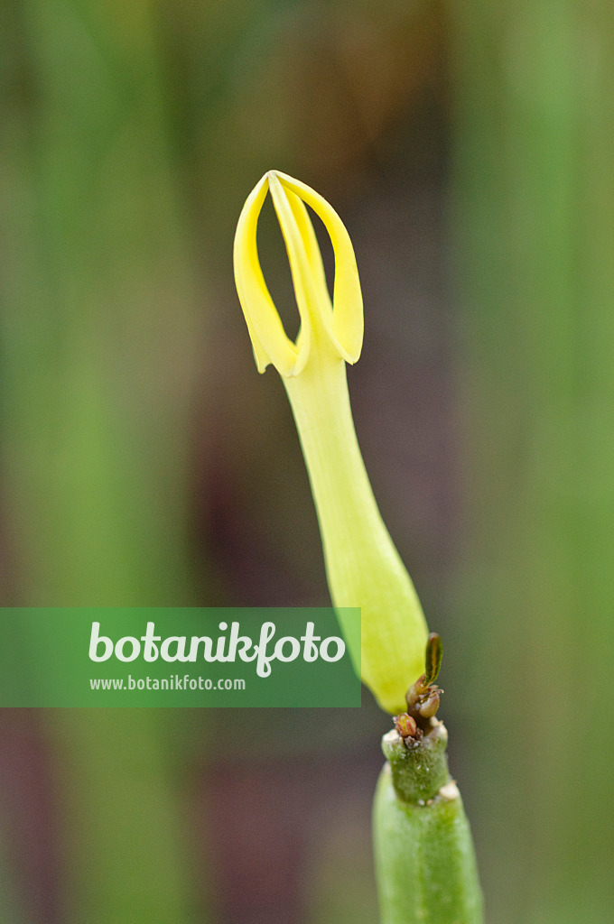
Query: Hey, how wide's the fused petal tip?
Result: Approximately 1.0 centimetres.
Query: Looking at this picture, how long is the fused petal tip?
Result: Approximately 1.6 centimetres.
